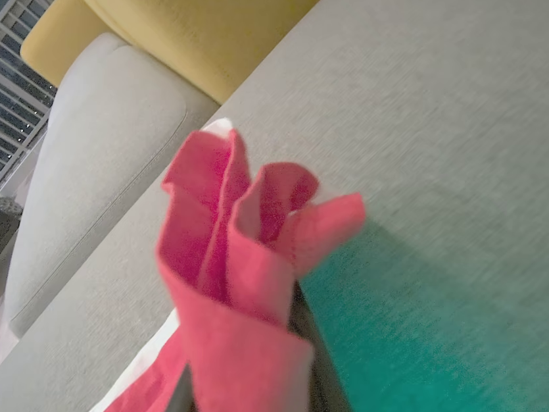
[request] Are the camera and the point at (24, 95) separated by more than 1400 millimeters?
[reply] Yes.
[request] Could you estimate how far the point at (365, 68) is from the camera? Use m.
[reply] ~0.225 meters.
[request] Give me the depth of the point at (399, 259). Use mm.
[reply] ~143 millimeters.
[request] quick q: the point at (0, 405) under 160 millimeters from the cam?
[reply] No.
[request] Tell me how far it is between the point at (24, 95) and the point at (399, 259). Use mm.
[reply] ~3591 millimeters.
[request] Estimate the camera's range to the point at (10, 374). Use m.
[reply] ~0.307 meters.
